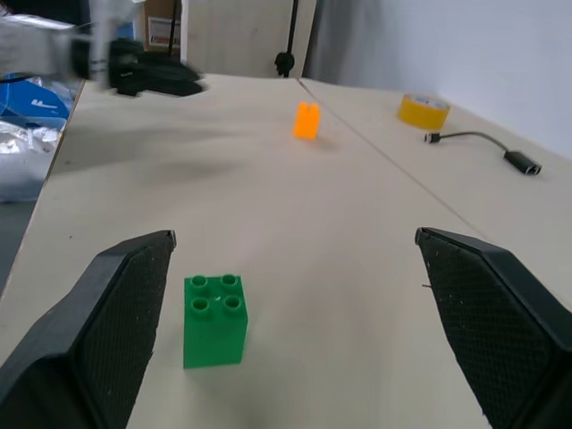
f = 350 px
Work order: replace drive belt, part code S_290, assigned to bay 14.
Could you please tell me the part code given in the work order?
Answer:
S_290
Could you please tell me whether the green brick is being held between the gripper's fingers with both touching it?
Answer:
No, it's standing on the table.
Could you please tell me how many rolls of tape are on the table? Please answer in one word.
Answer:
One
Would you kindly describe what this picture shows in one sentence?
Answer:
A pale table seen between two black gripper fingers holds a green toy brick in front, with an orange block, a roll of yellow tape and a short black cable farther back, and a blurry robot arm at the upper left.
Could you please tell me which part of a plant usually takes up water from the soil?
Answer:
The roots
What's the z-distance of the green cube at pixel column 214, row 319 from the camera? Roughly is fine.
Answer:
17 centimeters
